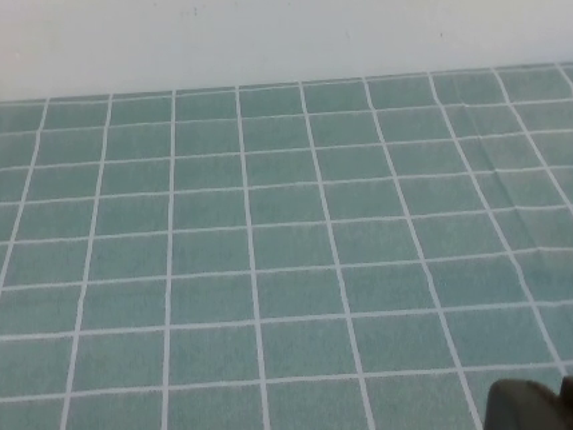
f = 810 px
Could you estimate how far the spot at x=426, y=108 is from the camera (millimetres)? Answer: About 593 mm
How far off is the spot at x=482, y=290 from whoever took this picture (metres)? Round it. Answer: About 0.45 m
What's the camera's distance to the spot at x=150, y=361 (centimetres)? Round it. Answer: About 41 cm
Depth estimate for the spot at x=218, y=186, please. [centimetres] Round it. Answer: About 52 cm
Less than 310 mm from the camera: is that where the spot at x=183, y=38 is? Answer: No
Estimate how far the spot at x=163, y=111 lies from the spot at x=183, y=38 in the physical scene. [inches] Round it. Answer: About 2 in
